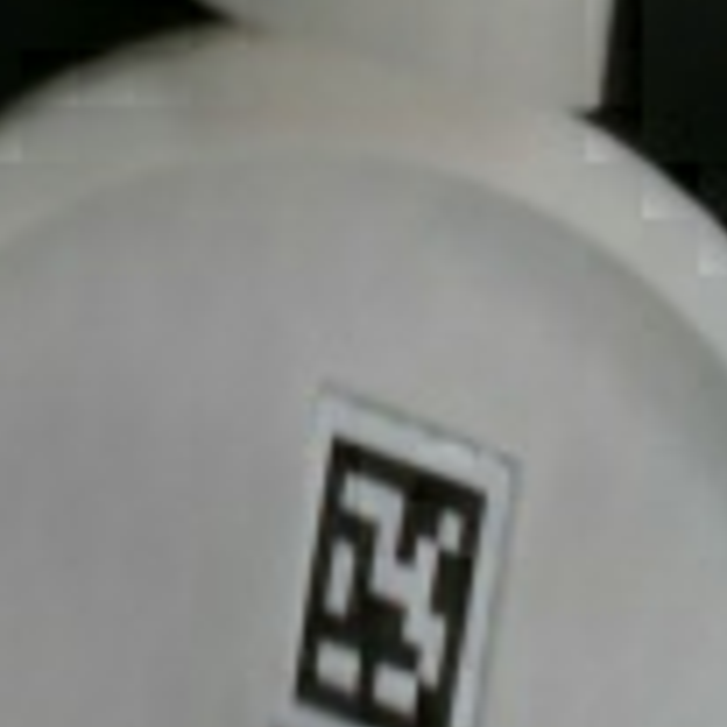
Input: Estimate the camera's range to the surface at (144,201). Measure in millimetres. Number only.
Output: 128
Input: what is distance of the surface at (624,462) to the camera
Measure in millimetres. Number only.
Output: 144
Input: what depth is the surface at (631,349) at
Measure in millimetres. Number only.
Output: 141
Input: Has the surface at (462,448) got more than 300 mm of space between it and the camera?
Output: no
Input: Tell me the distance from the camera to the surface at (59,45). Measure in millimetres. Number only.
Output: 130
